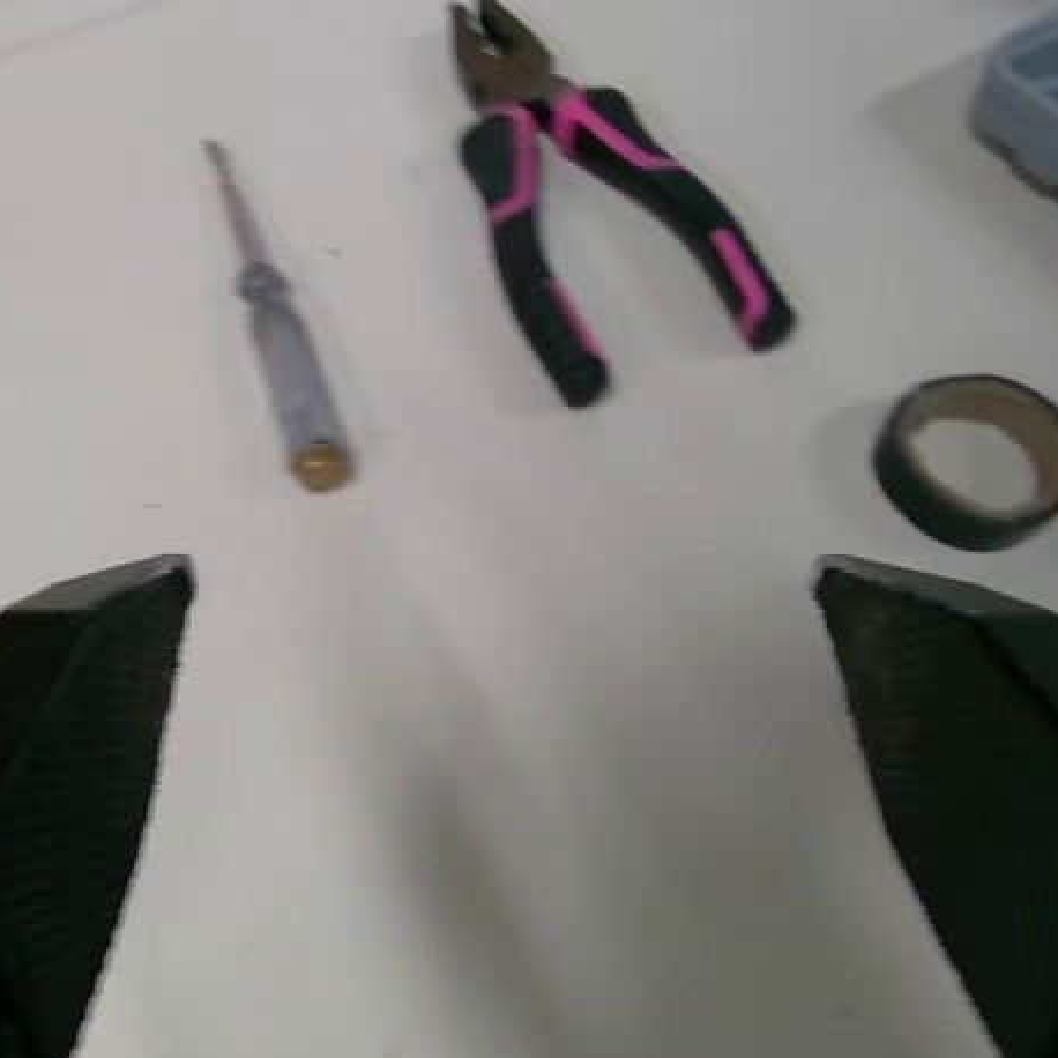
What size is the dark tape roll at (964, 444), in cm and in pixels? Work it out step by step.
Real span ≈ 4.0 cm
Edges: (911, 391), (1043, 523)
Span in pixels = √((1043 − 911)² + (523 − 391)²) = 187 px
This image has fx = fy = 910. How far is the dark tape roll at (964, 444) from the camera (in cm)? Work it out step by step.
Depth = focal length × real span ÷ span in pixels = 910 × 4.0 ÷ 187 = 19.5 cm
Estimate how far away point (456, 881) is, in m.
0.17
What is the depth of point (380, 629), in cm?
20.0
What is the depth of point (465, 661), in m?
0.20
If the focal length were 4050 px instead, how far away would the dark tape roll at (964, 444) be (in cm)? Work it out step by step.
Depth = focal length × real span ÷ span in pixels = 4050 × 4.0 ÷ 187 = 86.6 cm
